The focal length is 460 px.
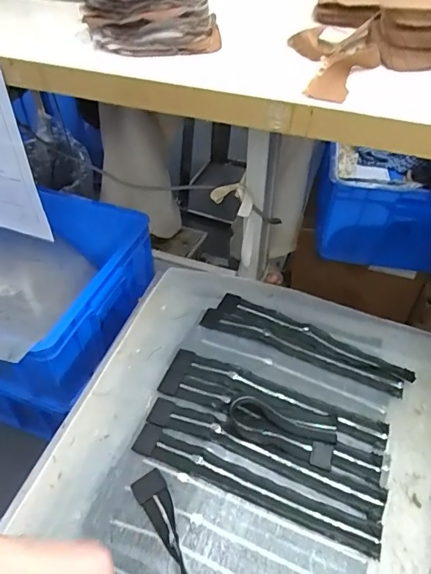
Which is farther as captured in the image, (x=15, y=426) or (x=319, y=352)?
(x=15, y=426)

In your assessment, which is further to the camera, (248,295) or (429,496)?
(248,295)

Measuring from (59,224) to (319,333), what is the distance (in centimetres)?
67.6

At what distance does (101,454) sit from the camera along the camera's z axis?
1.829 ft

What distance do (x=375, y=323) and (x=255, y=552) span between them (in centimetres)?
37.9

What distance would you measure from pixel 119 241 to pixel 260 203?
13.05 inches

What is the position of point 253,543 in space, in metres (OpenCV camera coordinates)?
(0.040, 0.274, 0.488)

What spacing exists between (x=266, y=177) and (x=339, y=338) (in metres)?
0.320

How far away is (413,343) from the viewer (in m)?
0.689

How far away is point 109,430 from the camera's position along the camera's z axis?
1.892 ft

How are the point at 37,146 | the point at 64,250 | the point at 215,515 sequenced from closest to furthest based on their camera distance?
the point at 215,515 → the point at 64,250 → the point at 37,146

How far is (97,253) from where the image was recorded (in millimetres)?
1052

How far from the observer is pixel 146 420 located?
580 mm

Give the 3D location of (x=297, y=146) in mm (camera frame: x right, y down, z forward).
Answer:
(178, -304, 992)

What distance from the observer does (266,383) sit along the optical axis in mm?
617

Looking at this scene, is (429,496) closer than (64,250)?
Yes

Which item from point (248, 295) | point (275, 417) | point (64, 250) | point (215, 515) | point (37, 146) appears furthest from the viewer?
point (37, 146)

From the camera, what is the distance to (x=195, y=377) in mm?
620

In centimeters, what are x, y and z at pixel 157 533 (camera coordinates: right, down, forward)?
(-6.2, 26.3, 48.7)

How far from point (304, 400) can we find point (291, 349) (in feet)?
0.262

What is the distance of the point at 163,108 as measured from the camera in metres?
0.572

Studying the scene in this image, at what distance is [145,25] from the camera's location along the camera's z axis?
602 millimetres
